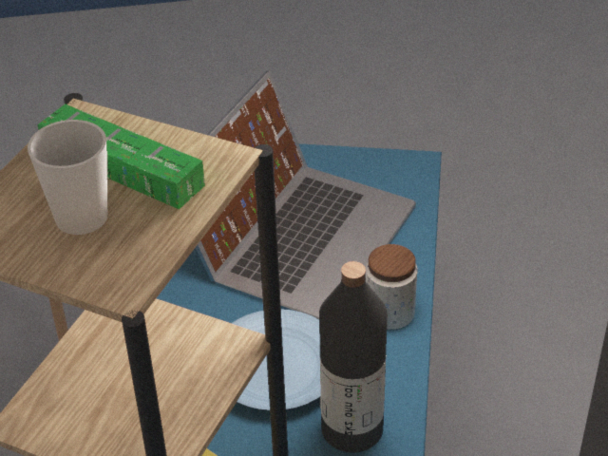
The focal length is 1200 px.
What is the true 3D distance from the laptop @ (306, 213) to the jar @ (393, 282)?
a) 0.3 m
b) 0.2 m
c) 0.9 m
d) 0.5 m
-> a
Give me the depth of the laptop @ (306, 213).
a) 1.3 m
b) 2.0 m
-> b
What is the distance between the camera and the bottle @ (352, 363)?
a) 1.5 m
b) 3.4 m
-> a
